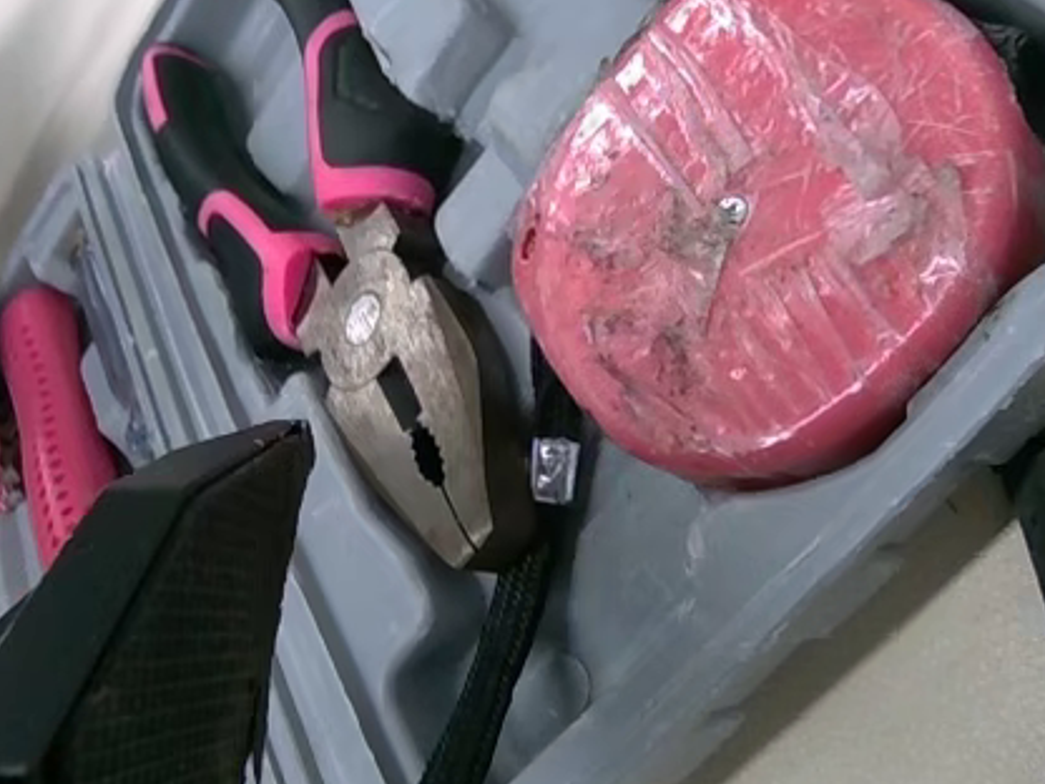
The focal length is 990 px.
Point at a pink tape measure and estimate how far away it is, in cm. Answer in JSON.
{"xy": [787, 217], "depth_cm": 9.5}
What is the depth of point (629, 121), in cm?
11.0
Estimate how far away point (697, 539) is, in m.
0.101
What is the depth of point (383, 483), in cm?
13.4
